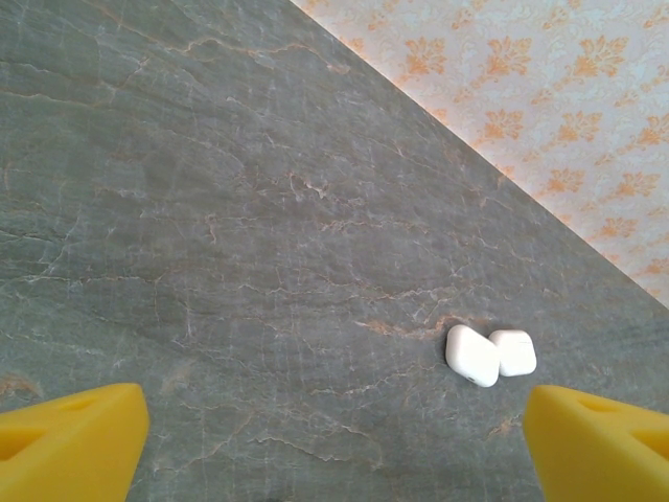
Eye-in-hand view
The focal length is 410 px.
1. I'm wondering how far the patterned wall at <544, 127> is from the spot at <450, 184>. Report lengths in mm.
Just about 171 mm.
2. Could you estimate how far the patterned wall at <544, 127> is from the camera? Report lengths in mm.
Roughly 535 mm.
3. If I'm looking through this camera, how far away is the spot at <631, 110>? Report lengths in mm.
Around 496 mm.
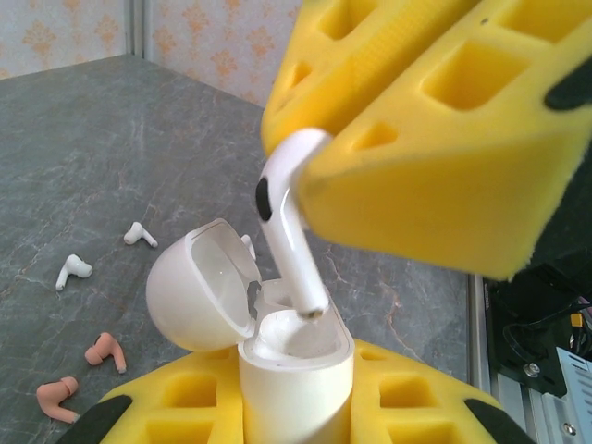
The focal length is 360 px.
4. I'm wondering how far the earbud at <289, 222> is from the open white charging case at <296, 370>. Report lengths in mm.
Just about 23 mm.
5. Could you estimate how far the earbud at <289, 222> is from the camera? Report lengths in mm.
Roughly 58 mm.
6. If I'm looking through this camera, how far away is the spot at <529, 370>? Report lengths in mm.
Around 344 mm.
